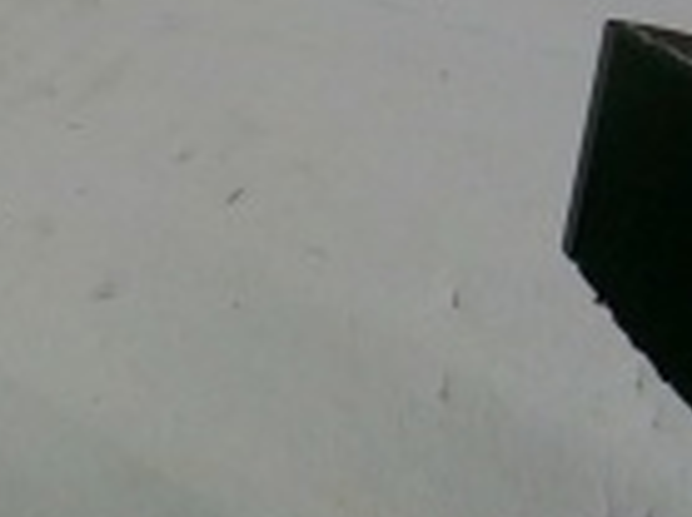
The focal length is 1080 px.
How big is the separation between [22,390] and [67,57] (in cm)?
9.1

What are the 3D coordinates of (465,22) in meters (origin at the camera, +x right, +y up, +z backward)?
(0.024, 0.051, -0.242)

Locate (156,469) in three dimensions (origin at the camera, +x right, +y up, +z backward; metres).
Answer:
(-0.026, -0.029, -0.150)

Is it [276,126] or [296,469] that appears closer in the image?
[296,469]

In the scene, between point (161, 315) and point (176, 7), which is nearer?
point (161, 315)

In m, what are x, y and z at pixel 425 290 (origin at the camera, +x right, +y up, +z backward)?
(0.011, -0.005, -0.181)

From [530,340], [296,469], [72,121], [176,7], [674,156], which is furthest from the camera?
[176,7]

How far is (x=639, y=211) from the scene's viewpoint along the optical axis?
0.111 meters

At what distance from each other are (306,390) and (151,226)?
43mm

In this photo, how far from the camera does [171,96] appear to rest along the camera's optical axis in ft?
0.703

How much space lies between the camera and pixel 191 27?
0.767 feet

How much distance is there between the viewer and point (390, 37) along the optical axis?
23.7 centimetres

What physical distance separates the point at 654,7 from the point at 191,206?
0.120 m

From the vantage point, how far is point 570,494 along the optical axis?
0.511ft

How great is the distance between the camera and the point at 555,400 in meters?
0.168

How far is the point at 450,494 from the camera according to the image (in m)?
0.154

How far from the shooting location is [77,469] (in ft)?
0.486

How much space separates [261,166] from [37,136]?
0.044 m

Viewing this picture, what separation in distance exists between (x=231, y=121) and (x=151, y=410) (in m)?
0.072

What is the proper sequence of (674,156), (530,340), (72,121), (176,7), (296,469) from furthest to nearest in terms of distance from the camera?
1. (176,7)
2. (72,121)
3. (530,340)
4. (296,469)
5. (674,156)

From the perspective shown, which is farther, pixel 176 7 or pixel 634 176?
pixel 176 7

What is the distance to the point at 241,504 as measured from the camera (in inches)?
5.83

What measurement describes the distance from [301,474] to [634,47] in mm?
73
